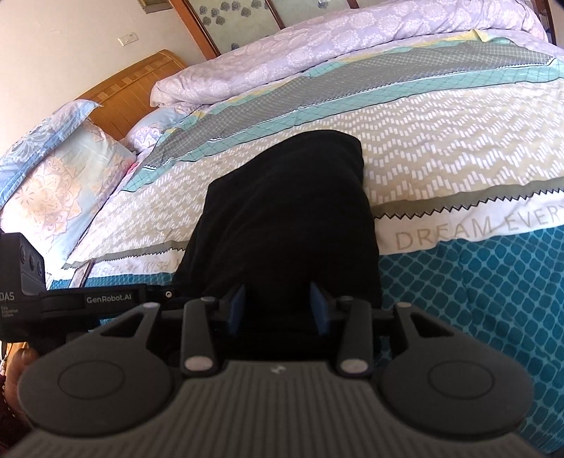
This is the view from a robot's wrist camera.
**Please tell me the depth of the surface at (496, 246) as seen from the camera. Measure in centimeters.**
14.9 centimeters

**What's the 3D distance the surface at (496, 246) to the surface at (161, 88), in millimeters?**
1446 millimeters

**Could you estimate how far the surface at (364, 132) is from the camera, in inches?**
13.9 inches

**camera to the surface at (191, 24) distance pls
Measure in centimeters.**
180.4 centimeters

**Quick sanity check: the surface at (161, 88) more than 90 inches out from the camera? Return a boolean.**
false

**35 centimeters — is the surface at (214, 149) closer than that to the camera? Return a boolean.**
false

